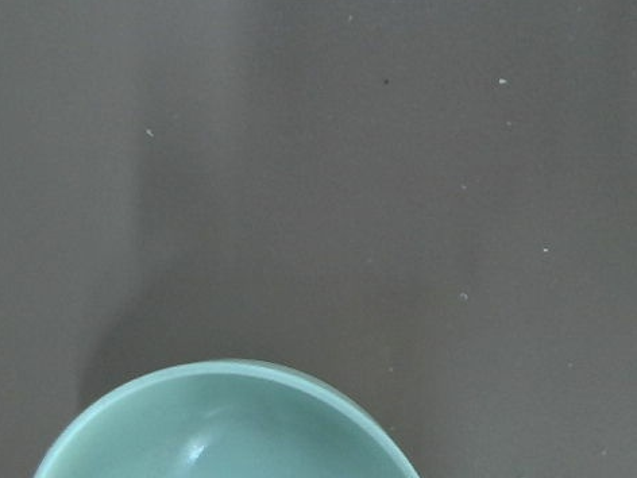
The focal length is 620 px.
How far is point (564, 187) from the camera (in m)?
0.230
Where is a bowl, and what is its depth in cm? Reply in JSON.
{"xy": [216, 451], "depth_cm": 23.7}
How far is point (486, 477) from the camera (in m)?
0.235
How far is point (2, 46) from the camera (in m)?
0.252
